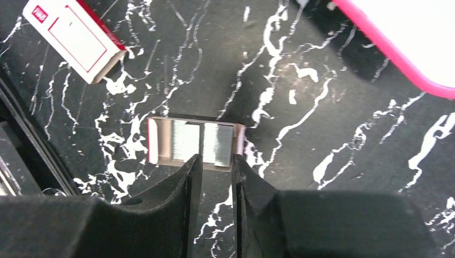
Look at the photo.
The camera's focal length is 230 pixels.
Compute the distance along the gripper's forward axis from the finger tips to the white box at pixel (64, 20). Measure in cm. around 9.1 cm
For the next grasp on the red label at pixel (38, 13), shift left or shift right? left
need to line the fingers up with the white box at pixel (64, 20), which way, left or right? left
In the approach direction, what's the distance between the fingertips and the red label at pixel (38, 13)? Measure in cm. around 9.6 cm
